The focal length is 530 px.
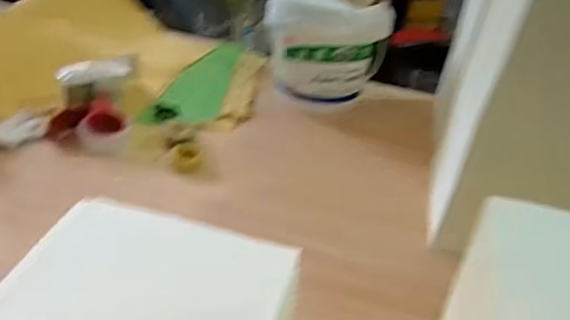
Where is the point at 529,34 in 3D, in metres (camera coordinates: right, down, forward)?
(0.427, -0.219, 0.925)

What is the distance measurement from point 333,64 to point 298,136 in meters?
0.177

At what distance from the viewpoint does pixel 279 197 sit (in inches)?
44.87

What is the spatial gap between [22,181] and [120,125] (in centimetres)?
20.1

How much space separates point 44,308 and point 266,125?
2.403 ft

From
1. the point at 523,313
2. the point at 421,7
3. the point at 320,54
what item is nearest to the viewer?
the point at 523,313

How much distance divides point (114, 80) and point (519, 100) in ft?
2.653

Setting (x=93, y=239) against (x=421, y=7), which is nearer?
(x=93, y=239)

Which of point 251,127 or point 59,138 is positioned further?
point 251,127

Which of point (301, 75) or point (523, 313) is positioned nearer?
point (523, 313)

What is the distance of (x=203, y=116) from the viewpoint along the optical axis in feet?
3.893

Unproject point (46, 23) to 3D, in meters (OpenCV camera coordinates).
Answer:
(-0.519, -0.296, 1.159)

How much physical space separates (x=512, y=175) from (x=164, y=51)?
0.812m

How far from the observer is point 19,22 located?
1139 millimetres

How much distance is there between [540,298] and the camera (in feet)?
1.699

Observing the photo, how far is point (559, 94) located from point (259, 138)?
58.6 centimetres

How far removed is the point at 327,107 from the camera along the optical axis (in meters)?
1.240

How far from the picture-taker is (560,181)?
0.984m

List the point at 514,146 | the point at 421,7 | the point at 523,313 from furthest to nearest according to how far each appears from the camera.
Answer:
1. the point at 421,7
2. the point at 514,146
3. the point at 523,313

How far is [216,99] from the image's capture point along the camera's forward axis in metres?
1.236

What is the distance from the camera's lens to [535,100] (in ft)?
3.157

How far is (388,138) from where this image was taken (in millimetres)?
1194

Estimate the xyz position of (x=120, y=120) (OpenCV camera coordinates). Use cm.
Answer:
(-32.2, -7.8, 104.3)
